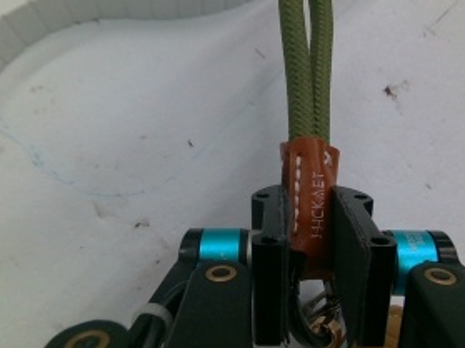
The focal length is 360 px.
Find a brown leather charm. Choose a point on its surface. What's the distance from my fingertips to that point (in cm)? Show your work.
Where the fingertips would meet: pixel (304, 223), depth ≈ 11.4 cm
Brown leather charm: pixel (310, 157), depth ≈ 9.8 cm
Forward = object depth - fingertip depth = 9.8 - 11.4 = -1.6 cm
Right of the fingertips ≈ 0.0 cm
Down from the fingertips ≈ -1.9 cm
Total distance = √(forward² + right² + down²) = √((-1.6)² + 0.0² + (-1.9)²) = 2.5 cm
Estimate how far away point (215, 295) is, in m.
0.065
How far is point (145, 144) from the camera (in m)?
0.135
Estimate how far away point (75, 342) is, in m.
0.057
